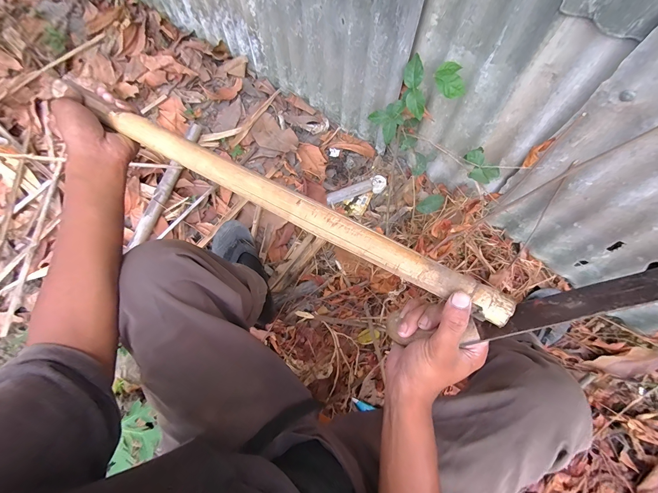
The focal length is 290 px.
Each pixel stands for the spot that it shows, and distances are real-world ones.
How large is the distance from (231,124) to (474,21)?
2.648ft

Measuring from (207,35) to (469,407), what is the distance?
1.46 meters

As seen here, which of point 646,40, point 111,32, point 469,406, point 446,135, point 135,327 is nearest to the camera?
point 135,327

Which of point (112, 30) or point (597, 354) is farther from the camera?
point (112, 30)

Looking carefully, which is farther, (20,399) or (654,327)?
(654,327)

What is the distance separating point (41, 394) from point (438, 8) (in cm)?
82.3

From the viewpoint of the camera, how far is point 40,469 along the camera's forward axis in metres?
0.23

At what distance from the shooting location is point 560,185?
2.111 ft

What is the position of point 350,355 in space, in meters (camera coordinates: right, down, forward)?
(0.056, 0.282, 0.760)

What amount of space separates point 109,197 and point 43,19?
155.3 cm

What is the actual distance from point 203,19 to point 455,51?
1.00 meters

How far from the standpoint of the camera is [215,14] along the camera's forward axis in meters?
1.04

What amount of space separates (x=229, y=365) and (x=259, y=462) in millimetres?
127

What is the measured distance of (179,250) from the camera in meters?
0.38

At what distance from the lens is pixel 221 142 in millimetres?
1008

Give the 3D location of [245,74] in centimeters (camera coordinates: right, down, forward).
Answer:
(-32.3, -66.8, 113.5)

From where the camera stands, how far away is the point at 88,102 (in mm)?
373

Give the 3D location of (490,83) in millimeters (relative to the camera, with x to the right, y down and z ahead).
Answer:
(344, -346, 624)

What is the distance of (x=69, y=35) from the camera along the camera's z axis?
1.19 meters

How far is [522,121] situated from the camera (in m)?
0.64

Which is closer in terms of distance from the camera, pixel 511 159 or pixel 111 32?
pixel 511 159

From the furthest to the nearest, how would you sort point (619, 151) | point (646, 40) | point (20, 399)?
point (619, 151) > point (646, 40) > point (20, 399)

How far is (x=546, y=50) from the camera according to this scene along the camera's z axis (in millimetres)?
519
